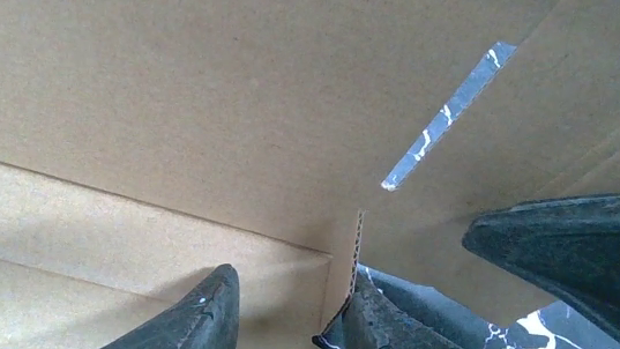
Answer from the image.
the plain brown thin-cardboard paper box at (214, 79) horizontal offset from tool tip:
15 mm left
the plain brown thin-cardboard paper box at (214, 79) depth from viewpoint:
107 mm
